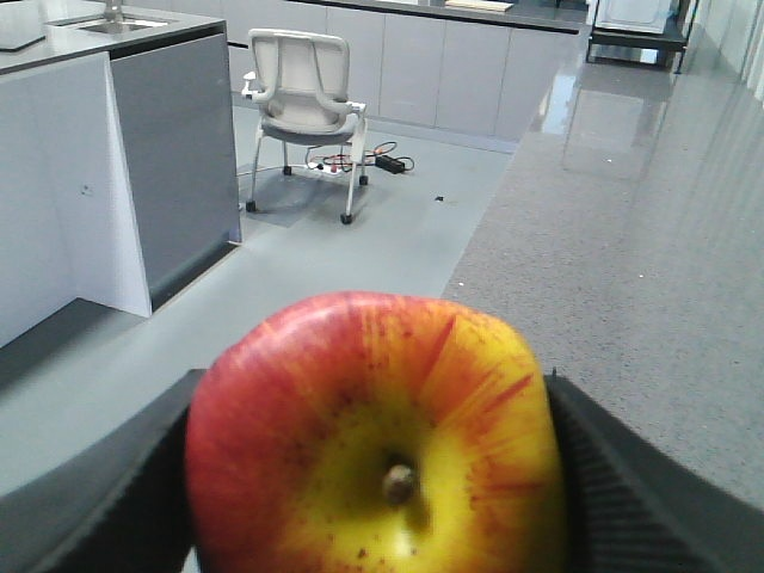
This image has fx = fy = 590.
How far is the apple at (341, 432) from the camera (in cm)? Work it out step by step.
True size ≈ 6.0 cm
Endpoints: (188, 432), (553, 432)
Size in pixels = 553 − 188 = 365 px
Depth = focal length × true size ÷ size in pixels = 590 × 6.0 ÷ 365 = 9.7 cm
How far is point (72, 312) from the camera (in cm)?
212.4
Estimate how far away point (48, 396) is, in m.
1.749
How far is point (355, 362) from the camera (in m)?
0.097
